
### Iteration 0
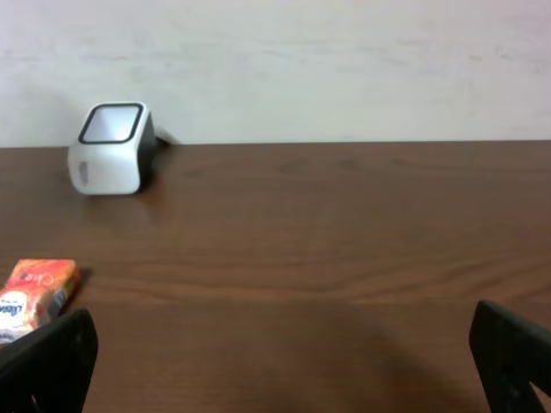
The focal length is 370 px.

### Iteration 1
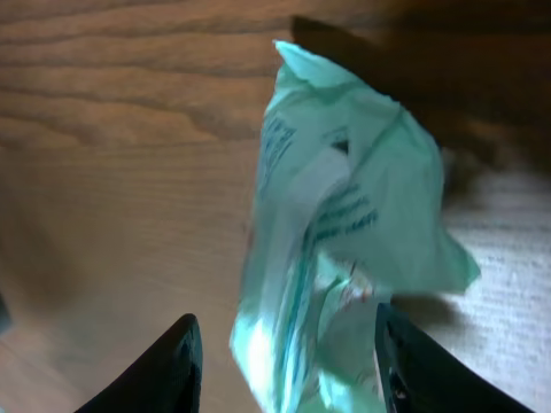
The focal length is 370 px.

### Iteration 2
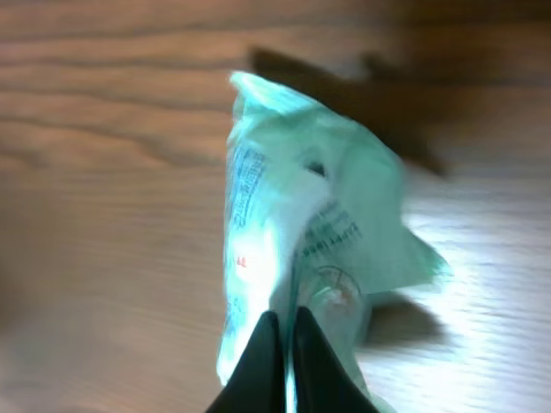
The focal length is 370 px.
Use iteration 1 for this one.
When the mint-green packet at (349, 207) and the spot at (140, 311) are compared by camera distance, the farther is the spot at (140, 311).
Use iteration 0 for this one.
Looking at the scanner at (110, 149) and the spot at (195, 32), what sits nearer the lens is the scanner at (110, 149).
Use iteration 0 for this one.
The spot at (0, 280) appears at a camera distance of 353 mm.
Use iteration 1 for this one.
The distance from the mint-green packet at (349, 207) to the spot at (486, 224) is 47 mm.
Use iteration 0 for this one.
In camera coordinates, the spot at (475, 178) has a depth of 496 mm.
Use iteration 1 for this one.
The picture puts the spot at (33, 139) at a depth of 209 mm.
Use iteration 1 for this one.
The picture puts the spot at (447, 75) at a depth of 92 mm.
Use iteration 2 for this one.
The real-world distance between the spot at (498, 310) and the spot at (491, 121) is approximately 59 mm.
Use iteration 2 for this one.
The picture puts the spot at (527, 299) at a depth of 109 mm.
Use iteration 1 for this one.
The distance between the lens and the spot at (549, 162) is 88 mm.
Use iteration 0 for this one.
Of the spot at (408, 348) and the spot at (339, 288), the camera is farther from the spot at (339, 288).
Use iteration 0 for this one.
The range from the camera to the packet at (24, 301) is 282 mm.
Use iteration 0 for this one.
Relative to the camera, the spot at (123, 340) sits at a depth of 291 mm.
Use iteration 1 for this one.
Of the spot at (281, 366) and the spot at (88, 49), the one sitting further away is the spot at (88, 49).
